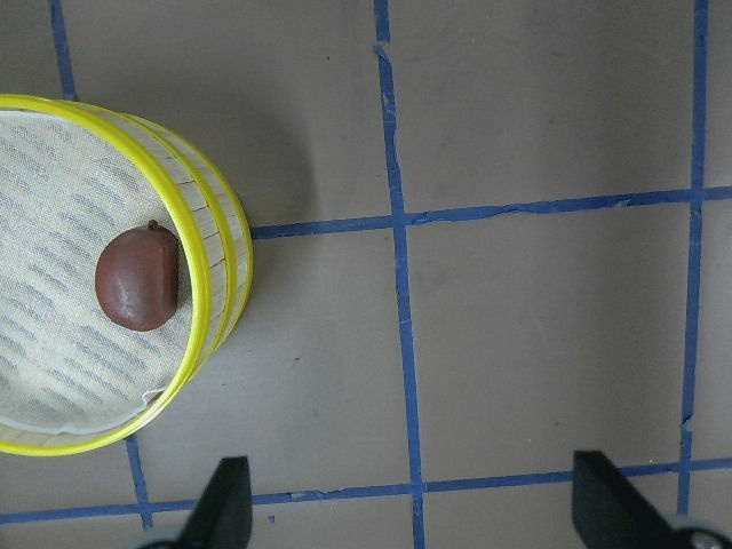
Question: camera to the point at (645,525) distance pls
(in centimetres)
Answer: 11.0

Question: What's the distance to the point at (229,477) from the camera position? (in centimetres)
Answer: 13.1

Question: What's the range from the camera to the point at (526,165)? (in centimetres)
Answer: 41.5

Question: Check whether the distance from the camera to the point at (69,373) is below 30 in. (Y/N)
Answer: Y

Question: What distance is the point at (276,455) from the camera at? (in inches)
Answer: 18.3

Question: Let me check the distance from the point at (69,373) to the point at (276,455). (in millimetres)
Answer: 186

